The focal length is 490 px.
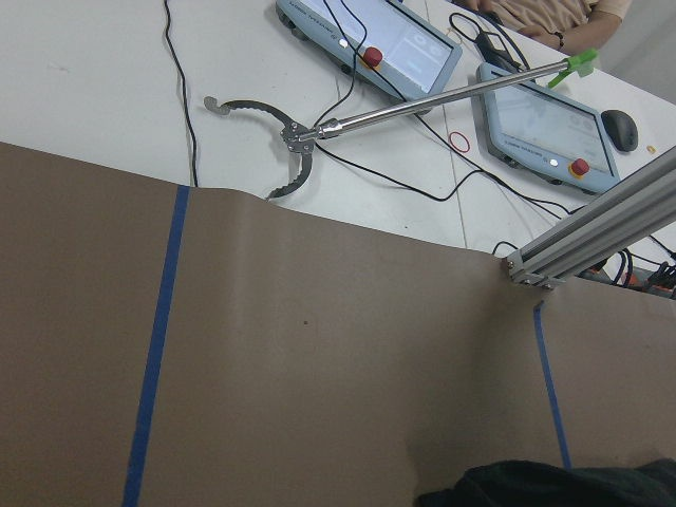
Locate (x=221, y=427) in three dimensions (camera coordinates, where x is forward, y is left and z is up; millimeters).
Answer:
(368, 88, -128)

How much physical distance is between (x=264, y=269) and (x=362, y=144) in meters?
0.35

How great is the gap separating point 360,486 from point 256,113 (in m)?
0.49

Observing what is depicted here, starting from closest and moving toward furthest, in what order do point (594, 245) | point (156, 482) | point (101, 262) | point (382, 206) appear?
point (156, 482)
point (101, 262)
point (594, 245)
point (382, 206)

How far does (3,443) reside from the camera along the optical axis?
12.18 inches

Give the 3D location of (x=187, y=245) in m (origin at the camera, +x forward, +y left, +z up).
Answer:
(0.422, 0.130, 0.009)

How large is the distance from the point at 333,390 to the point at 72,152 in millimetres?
384

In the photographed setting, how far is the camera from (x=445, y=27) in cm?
98.1

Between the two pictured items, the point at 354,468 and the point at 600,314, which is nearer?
the point at 354,468

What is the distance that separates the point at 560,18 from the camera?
135.0 cm

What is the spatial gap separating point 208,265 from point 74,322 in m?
0.11

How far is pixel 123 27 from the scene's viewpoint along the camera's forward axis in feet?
2.11

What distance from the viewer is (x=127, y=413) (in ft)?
1.14

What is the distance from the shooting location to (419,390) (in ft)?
1.48

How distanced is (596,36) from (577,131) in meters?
0.63

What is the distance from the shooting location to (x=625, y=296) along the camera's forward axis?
0.65 meters

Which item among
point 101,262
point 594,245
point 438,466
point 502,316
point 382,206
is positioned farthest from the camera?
point 382,206

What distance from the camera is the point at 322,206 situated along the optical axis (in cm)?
64.5

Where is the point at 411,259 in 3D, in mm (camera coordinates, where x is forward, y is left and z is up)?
(521, -77, -3)

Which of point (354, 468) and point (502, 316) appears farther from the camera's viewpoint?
point (502, 316)

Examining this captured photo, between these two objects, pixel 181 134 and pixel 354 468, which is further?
pixel 181 134

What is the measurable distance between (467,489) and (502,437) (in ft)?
0.22

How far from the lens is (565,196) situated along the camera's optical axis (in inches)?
34.76
